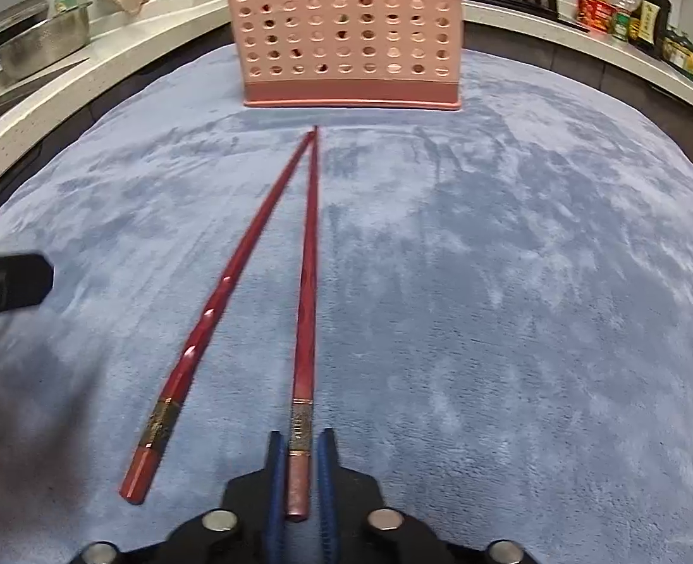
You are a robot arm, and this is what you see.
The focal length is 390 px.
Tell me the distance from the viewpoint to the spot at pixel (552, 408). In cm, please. 12.5
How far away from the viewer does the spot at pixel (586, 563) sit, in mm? 85
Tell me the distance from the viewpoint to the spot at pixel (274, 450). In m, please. 0.102
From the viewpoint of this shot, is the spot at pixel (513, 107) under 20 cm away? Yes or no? No.
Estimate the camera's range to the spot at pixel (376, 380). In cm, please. 13.6
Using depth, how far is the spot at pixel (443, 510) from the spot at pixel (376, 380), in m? 0.051
